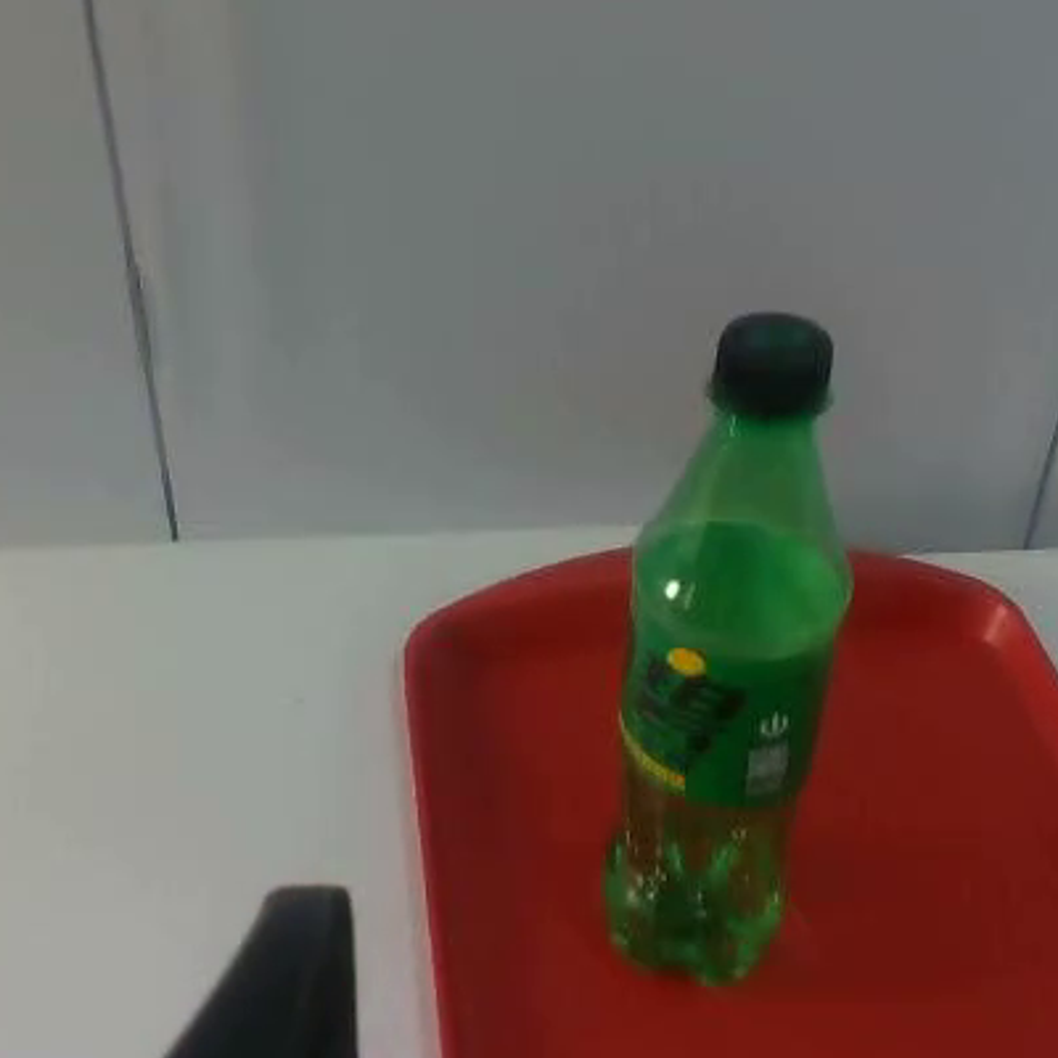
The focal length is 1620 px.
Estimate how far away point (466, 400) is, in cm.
69.4
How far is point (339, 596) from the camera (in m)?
0.701
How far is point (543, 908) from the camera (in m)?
0.567
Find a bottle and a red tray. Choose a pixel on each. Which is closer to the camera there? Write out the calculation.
Bottle: at (739, 567), depth ≈ 43.9 cm
Red tray: at (990, 977), depth ≈ 54.2 cm
Comparison: 43.9 < 54.2
Answer: bottle
